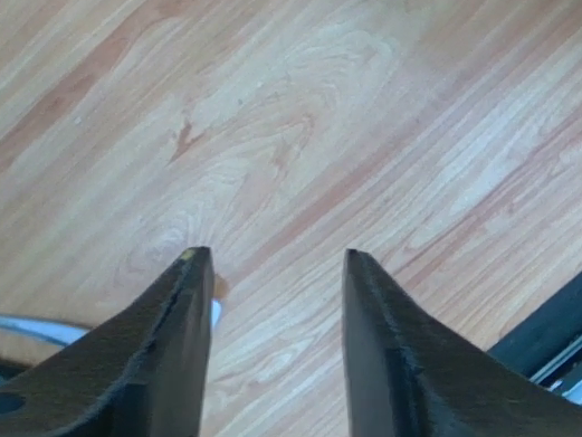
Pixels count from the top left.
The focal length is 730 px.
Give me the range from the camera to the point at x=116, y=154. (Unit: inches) Around 15.7 inches
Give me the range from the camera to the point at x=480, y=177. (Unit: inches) Around 15.9 inches
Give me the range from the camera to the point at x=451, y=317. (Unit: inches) Around 16.4 inches
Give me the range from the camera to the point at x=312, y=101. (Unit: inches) Around 15.6 inches
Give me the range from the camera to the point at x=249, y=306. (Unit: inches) Around 16.4 inches
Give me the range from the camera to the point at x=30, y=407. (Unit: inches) Around 2.8 inches
